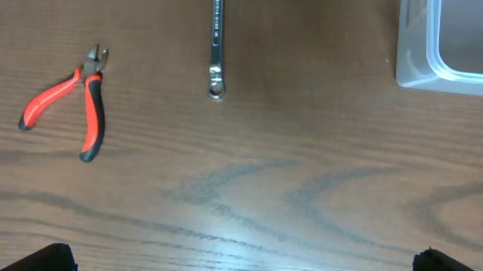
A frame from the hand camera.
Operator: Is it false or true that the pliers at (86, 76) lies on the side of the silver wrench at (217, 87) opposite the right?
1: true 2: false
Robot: 1: true
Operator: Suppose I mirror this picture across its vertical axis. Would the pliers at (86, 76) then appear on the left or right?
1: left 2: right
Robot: 2: right
